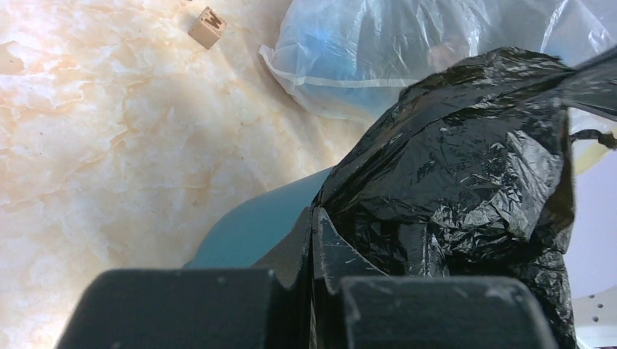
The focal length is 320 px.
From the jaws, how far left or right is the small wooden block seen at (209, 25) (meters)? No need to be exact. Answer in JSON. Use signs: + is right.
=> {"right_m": -0.13}
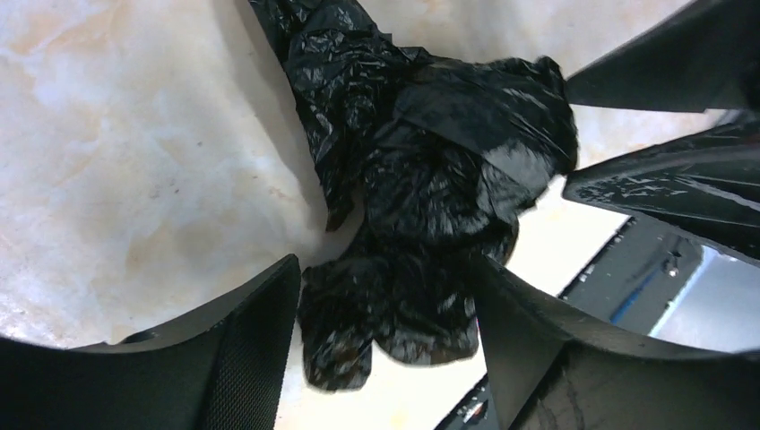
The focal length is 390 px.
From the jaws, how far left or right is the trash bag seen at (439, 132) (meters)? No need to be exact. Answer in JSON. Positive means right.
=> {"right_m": 0.02}
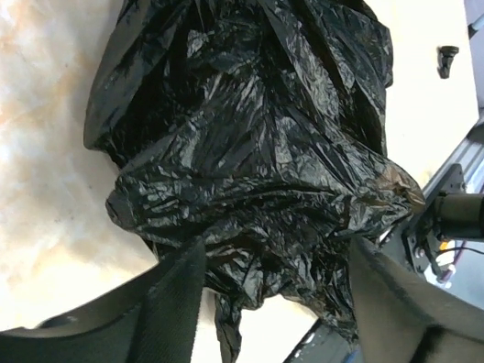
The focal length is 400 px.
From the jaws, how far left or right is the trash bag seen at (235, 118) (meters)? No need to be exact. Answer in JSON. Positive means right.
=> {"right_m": -0.02}
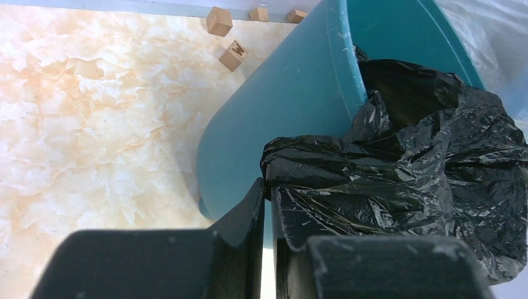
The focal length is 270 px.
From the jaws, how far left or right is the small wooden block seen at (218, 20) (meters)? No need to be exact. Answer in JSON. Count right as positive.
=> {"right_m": -0.08}
